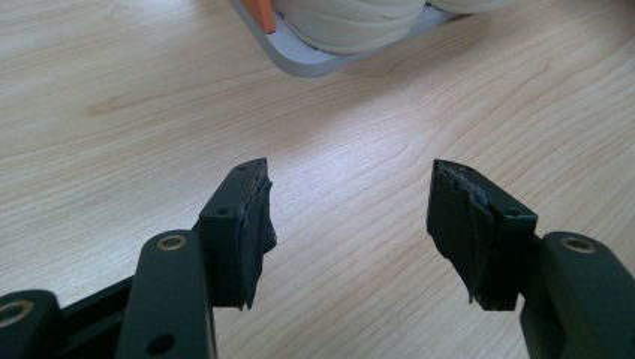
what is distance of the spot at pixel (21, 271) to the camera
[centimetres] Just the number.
13.3
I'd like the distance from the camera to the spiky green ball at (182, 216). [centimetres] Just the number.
no spiky green ball in view
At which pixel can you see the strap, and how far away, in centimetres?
can't see any strap
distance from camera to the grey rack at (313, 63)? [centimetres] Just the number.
19.2
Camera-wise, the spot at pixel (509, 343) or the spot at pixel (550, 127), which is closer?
spot at pixel (509, 343)
